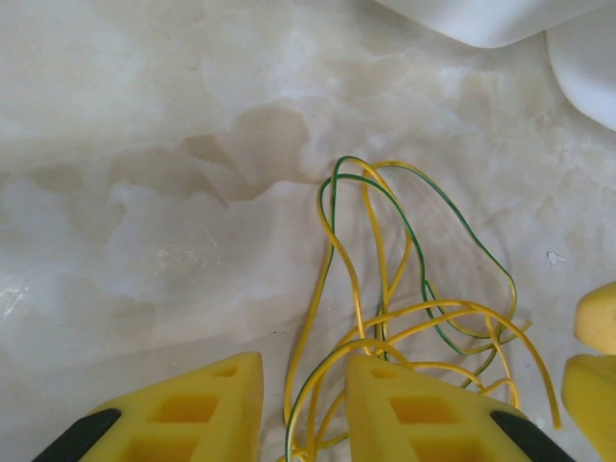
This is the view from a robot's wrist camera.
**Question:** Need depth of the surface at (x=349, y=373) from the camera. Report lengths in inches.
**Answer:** about 3.5 in

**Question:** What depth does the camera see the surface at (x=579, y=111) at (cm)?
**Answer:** about 20.6 cm

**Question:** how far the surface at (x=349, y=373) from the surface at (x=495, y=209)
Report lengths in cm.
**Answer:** about 11.6 cm

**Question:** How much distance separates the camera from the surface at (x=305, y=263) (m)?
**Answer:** about 0.119 m

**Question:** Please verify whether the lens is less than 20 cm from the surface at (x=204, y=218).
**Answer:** yes

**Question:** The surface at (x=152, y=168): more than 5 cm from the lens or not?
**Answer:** yes

